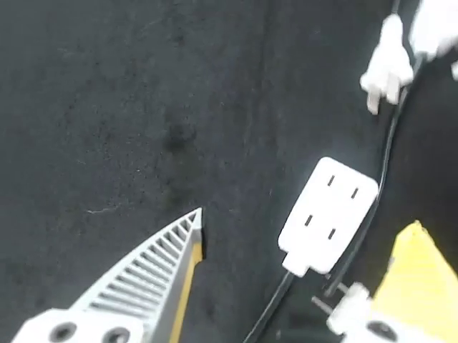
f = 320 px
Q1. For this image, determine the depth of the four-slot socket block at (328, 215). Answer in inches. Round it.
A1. 6 in

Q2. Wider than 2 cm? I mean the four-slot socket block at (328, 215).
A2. Yes

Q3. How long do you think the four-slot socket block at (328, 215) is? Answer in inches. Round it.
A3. 2 in

